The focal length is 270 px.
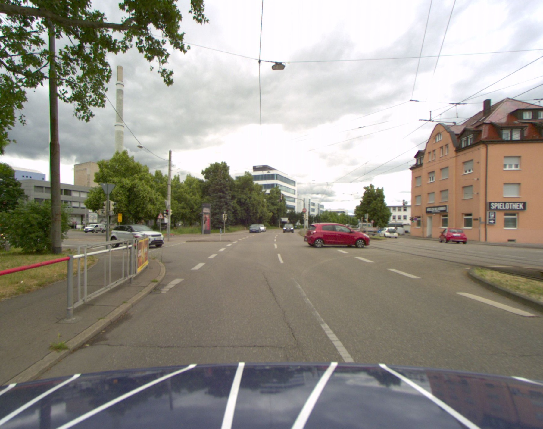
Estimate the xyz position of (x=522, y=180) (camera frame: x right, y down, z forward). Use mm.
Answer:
(28684, -3836, 35572)

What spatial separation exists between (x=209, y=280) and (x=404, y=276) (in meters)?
6.02

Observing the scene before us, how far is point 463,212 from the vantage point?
38175 millimetres

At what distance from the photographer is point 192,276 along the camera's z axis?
338 inches

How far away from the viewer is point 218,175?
59.6 meters

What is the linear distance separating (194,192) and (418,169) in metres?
51.0

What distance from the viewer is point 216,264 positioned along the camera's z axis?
36.7ft

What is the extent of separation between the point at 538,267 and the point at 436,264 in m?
4.22

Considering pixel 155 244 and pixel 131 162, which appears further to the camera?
pixel 131 162

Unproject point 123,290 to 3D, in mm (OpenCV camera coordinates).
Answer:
(-3600, 1821, 6165)

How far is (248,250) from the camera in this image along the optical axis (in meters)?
17.8

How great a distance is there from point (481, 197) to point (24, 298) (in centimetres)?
4248

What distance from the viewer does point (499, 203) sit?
3524 cm

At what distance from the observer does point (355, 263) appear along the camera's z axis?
11319 millimetres

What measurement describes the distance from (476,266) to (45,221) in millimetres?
18482

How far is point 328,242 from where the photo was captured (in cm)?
1644

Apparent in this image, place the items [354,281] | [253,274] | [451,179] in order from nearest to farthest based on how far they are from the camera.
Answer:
1. [354,281]
2. [253,274]
3. [451,179]

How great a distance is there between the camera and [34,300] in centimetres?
508

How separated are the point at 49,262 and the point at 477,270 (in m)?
15.6

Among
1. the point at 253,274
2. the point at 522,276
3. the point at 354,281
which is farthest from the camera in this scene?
the point at 522,276

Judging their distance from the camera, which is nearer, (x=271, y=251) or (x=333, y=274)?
(x=333, y=274)

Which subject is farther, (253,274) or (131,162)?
(131,162)

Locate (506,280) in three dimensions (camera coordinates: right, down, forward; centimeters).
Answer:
(615, 177, 798)
